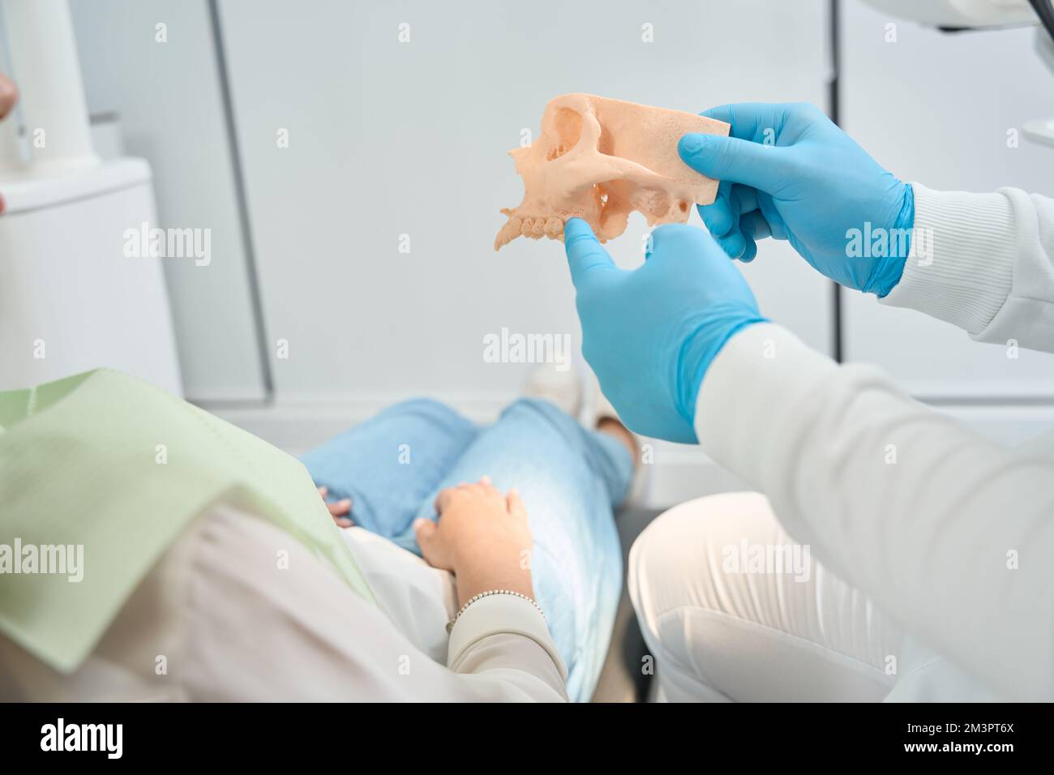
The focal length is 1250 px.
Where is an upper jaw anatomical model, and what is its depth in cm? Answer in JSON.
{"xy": [606, 168], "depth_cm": 85.3}
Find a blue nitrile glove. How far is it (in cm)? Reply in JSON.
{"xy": [804, 193], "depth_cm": 84.3}
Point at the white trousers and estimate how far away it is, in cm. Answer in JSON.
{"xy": [751, 610], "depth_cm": 89.1}
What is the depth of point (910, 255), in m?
0.852
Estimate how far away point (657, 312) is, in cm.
71.9
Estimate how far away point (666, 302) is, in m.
0.717
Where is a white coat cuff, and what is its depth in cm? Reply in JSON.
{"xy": [958, 258], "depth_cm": 84.5}
